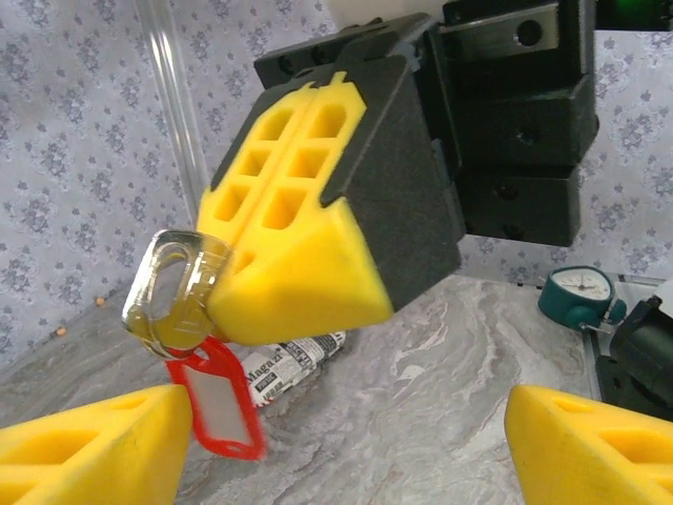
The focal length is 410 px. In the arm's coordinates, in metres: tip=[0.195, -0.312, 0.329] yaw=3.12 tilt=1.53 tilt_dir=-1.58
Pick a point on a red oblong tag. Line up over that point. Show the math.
Red oblong tag: at (227, 426)
Where the gripper would land: below the image
Offset right in the image: about -0.031 m
Offset up in the image: about 0.004 m
Image right, in the arm's axes = (cos(yaw), sin(yaw)) = (cos(3.12), sin(3.12)) = (-1.000, 0.022)
Image up, in the arm's axes = (-sin(yaw), cos(yaw)) = (-0.022, -1.000)
Move = offset right * image right + offset up * image up = -0.031 * (-1.000, 0.022) + 0.004 * (-0.022, -1.000) = (0.031, -0.005) m
Goal = tip + move = (0.195, -0.312) + (0.031, -0.005) = (0.226, -0.317) m
Distance to move = sqrt(0.031^2 + (-0.005)^2) = 0.031 m
Already lined up (within 0.02 m)? 0.031 >= 0.02, so no
